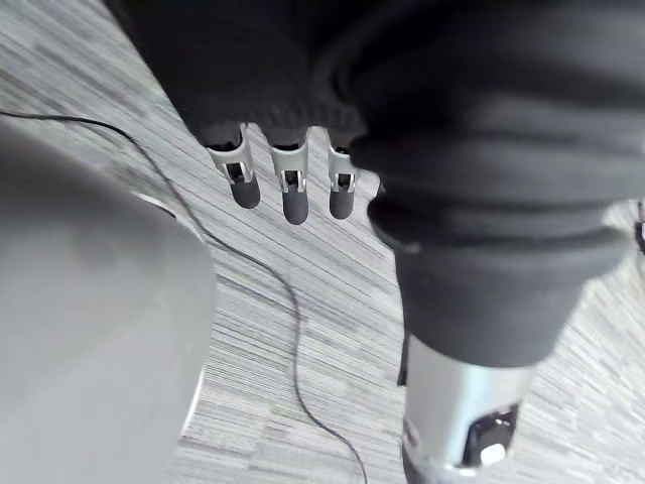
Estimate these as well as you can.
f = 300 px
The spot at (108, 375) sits 66 mm from the camera.
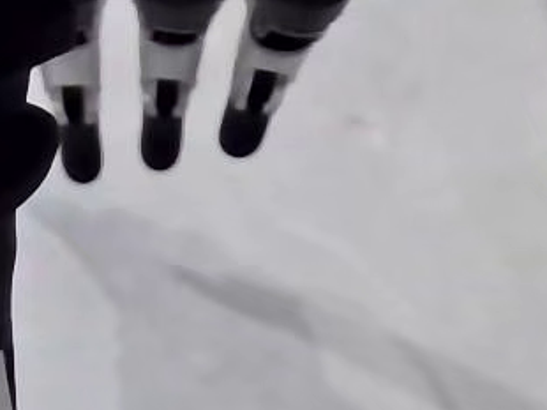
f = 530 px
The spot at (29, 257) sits 165 mm from the camera.
